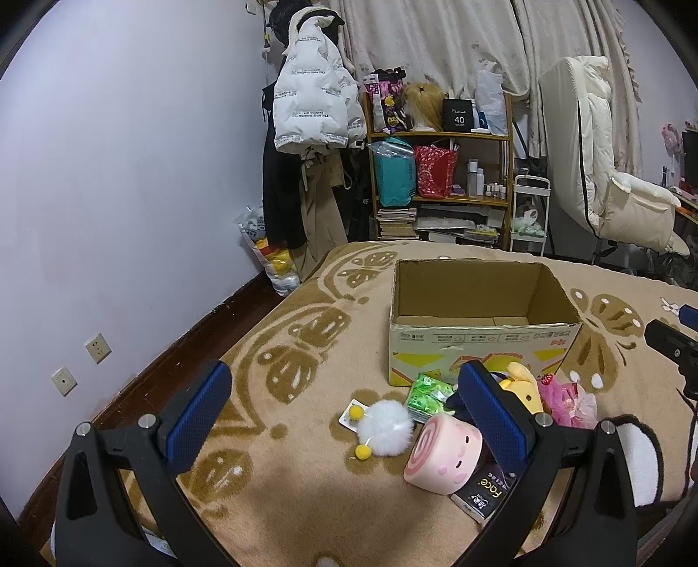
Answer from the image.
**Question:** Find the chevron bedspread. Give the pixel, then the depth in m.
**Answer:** not found

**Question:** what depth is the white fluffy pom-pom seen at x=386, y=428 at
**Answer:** 0.238 m

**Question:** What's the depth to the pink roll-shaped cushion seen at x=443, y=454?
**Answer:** 0.191 m

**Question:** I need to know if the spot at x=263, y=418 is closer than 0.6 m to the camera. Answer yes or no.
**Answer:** yes

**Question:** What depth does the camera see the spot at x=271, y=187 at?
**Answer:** 1.118 m

